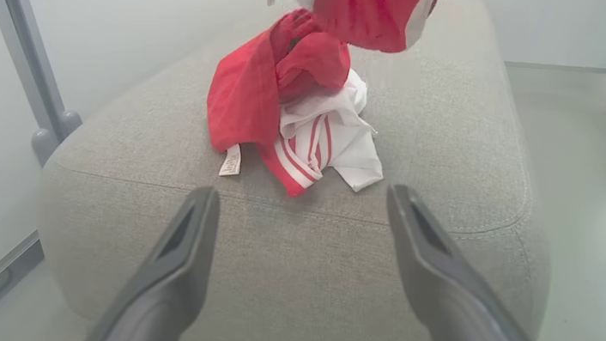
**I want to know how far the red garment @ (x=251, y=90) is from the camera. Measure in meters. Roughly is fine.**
0.39 meters

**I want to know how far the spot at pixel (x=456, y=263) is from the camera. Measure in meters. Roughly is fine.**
0.07 meters

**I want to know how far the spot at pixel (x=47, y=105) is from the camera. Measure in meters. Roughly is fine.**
0.77 meters

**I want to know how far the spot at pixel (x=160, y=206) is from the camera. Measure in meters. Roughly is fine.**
0.42 meters

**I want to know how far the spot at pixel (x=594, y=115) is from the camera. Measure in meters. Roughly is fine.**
1.22 meters

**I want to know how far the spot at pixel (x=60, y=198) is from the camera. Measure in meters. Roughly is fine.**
0.47 meters

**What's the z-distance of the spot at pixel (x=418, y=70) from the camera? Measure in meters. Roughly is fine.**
0.56 meters

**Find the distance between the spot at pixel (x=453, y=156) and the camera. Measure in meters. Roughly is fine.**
0.41 meters

